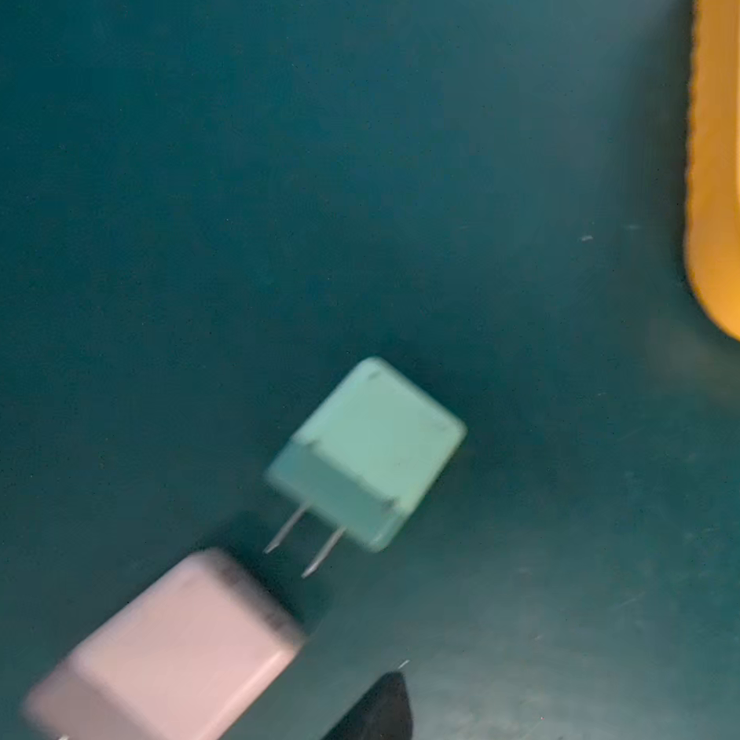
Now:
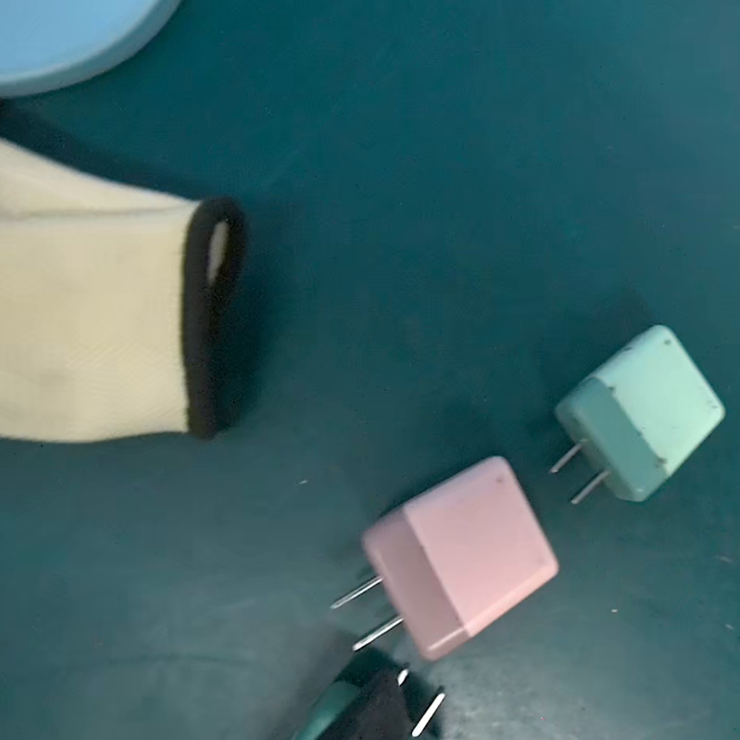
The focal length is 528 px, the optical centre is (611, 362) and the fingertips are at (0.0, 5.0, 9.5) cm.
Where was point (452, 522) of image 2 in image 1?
[136, 648]
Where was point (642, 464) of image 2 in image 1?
[370, 512]
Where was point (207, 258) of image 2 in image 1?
out of view
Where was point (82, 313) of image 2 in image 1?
out of view
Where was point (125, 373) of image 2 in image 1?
out of view
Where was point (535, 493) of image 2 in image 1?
[268, 572]
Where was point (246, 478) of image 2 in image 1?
out of view
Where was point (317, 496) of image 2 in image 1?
out of view
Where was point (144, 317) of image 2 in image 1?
out of view
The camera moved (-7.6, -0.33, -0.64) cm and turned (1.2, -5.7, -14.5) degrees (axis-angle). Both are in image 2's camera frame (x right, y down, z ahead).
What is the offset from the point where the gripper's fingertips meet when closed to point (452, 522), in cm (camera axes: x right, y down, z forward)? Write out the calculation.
Same point in image 1: (136, 648)
Lens distortion: small
Without the rotation = (136, 648) rotated by (-1.2, 5.7, 14.5) degrees = (168, 525)
Disparity in x = 168 - 452 = -284 px
Pixels from centre = 168 - 611 = -443 px
Depth = (focal length * move right - pixels from centre * move ahead) / disparity = (528 * (-7.6) - (-443) * (-0.64)) / (-284) = (-4012.8 - 283.52) / (-284) = -4296.32 / (-284) = 15.1 cm
Right of the camera ~ -4.6 cm
Down from the camera ~ 4.3 cm
Offset = (right, down, depth) - fingertips = (-4.6, 4.3, 15.1) - (0.0, 5.0, 9.5) = (-4.6, -0.7, 5.6) cm
If I closed now, would that point be between the fingertips? no
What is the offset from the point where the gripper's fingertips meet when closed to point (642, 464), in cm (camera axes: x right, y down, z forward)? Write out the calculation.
Same point in image 1: (370, 512)
Lens distortion: small
Without the rotation = (370, 512) rotated by (-1.2, 5.7, 14.5) degrees = (400, 461)
Disparity in x = 400 - 642 = -242 px
Pixels from centre = 400 - 611 = -211 px
Depth = (focal length * move right - pixels from centre * move ahead) / disparity = (528 * (-7.6) - (-211) * (-0.64)) / (-242) = (-4012.8 - 135.04) / (-242) = -4147.84 / (-242) = 17.1 cm
Right of the camera ~ 1.0 cm
Down from the camera ~ 3.1 cm
Offset = (right, down, depth) - fingertips = (1.0, 3.1, 17.1) - (0.0, 5.0, 9.5) = (1.0, -1.9, 7.6) cm
If I closed now, would that point be between the fingertips? no
